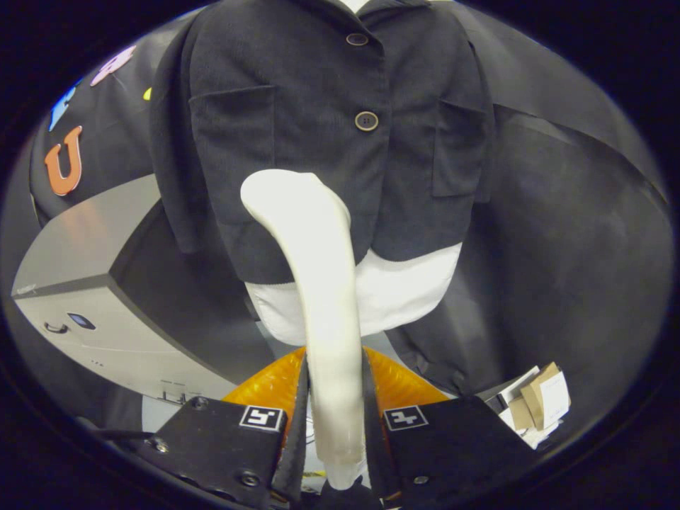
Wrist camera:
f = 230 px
Input: how far behind the surface at (404, 110), depth-wise, is the white dress form near (404, 290)? Tell me briefly.
Output: Looks like 0.156 m.
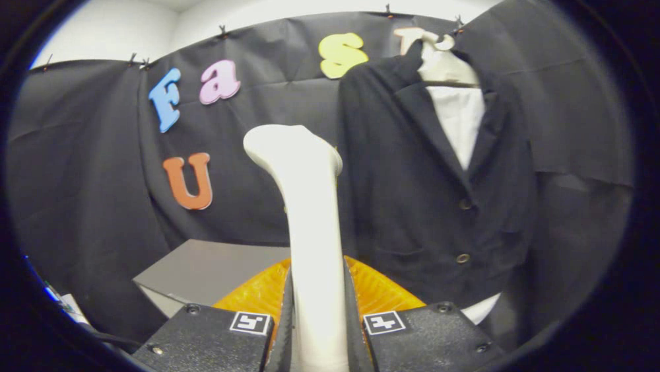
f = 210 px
Input: how far behind the surface at (482, 146), depth-wise, is the surface at (143, 210)? Tell me briefly.
Output: Looks like 0.450 m.
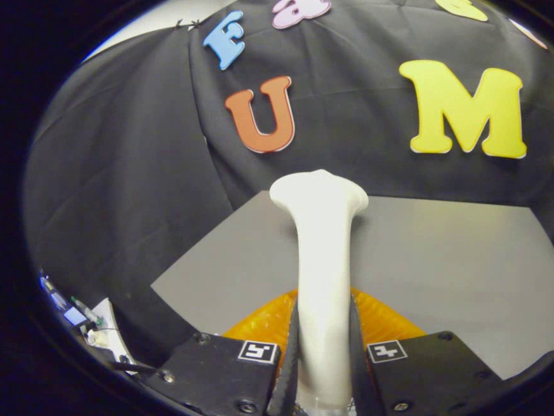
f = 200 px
Input: how far behind the surface at (382, 320), depth-wise, is the surface at (269, 73)? Tell me briefly.
Output: Looks like 0.398 m.
